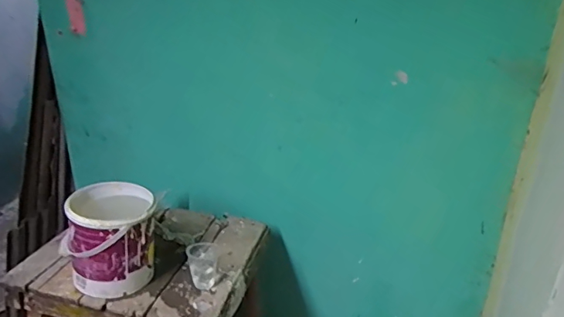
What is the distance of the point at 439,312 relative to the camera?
131.0 cm

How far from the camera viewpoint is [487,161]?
114.6 centimetres

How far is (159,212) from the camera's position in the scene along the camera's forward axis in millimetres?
1353

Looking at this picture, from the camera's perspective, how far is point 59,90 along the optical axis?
1485 mm

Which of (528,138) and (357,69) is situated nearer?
(528,138)

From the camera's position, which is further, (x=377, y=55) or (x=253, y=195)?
(x=253, y=195)

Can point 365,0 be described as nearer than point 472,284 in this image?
Yes

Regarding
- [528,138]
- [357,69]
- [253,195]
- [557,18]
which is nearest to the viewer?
[557,18]

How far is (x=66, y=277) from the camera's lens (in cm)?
104.3

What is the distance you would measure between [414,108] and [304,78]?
316mm

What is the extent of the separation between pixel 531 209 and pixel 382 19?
527mm

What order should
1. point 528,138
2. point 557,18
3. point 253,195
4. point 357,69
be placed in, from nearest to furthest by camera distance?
1. point 557,18
2. point 528,138
3. point 357,69
4. point 253,195

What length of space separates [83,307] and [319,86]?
0.780 meters

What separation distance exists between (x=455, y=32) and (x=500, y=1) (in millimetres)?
106

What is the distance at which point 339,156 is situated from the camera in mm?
1302

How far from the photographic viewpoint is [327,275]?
55.90 inches

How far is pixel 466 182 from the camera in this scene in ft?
3.861

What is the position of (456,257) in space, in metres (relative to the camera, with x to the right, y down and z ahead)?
(0.454, 0.257, 1.242)

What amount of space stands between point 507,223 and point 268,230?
60.9cm

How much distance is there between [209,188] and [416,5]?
1.037 meters

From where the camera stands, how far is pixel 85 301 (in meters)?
1.016

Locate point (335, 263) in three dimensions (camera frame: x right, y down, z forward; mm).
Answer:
(156, 303, 1387)

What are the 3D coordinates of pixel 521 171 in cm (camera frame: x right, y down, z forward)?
(54.5, 2.9, 109.1)
